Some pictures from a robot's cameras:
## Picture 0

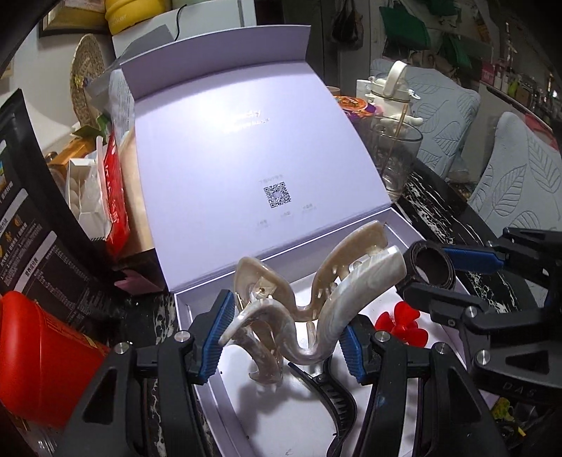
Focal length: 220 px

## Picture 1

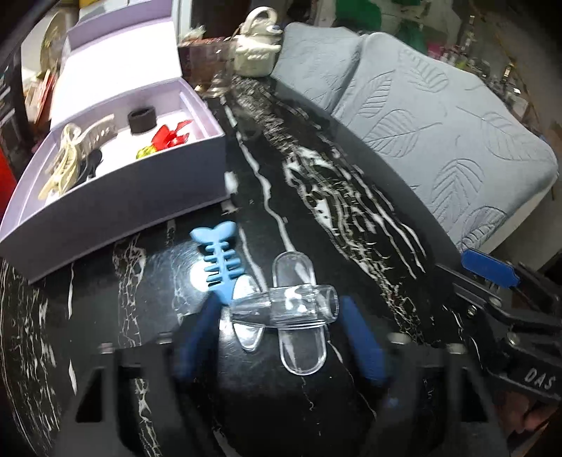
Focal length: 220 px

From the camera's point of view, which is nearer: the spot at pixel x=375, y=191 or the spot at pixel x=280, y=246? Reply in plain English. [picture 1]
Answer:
That's the spot at pixel x=280, y=246.
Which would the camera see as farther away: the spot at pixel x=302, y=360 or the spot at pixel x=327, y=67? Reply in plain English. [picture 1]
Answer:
Looks like the spot at pixel x=327, y=67.
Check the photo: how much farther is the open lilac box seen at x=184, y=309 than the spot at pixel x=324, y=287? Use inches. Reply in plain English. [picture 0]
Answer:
Looks like 1.9 inches.
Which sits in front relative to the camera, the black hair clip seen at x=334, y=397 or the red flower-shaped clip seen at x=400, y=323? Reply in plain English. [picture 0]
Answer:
The black hair clip is nearer.
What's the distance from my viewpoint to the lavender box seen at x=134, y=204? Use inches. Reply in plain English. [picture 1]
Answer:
Somewhere near 4.8 inches.
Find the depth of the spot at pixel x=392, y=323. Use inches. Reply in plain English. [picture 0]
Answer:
About 6.2 inches.
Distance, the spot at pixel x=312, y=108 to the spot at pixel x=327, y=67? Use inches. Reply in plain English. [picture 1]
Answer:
Roughly 14.2 inches.
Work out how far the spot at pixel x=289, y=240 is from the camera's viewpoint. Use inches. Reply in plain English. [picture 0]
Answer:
I'd say 6.8 inches.
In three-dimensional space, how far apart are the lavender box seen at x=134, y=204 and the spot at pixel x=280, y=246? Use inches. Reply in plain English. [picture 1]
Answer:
About 4.3 inches apart.
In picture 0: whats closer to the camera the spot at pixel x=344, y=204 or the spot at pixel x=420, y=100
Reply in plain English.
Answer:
The closer one is the spot at pixel x=344, y=204.
